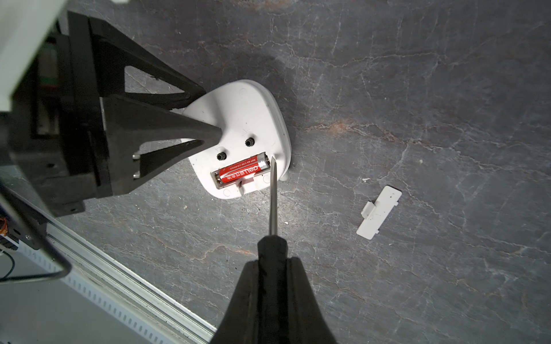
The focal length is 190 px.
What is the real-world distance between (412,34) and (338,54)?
0.183 ft

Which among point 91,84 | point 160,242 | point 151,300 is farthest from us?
point 151,300

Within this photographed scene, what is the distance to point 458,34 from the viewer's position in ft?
0.477

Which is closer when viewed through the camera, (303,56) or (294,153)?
(303,56)

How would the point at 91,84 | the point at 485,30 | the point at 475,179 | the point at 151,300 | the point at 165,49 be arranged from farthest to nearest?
1. the point at 151,300
2. the point at 165,49
3. the point at 475,179
4. the point at 485,30
5. the point at 91,84

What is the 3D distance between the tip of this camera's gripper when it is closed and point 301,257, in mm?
148

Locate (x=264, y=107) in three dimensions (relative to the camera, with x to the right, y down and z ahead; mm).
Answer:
(-6, -46, 160)

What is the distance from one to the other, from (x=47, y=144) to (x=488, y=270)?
34.3cm

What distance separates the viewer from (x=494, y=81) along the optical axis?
0.148m

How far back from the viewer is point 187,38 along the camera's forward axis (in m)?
0.188

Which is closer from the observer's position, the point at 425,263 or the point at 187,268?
the point at 425,263

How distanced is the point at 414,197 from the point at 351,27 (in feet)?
0.505

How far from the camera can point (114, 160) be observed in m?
0.110

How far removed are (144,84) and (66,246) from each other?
1.042 feet

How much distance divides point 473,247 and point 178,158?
282 mm

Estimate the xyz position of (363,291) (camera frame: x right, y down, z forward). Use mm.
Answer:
(108, 137, 225)

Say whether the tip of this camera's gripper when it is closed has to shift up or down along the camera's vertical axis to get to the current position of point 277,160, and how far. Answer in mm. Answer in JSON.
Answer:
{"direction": "up", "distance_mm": 55}

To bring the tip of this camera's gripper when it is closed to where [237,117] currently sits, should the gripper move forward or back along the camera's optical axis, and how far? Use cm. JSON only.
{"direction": "forward", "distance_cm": 7.0}

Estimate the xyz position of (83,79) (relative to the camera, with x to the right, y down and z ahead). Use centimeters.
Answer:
(-9.2, -4.0, 9.4)

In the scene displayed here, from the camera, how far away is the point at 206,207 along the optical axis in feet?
0.785

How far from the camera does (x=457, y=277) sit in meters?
0.197

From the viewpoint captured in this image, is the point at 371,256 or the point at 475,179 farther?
the point at 371,256

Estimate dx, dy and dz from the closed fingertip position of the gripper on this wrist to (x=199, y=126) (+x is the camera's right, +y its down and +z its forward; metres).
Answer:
(-0.054, -0.078, 0.048)

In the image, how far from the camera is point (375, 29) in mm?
155

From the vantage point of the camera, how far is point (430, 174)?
0.176 metres

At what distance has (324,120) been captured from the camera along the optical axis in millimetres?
182

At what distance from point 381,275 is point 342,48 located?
0.221m
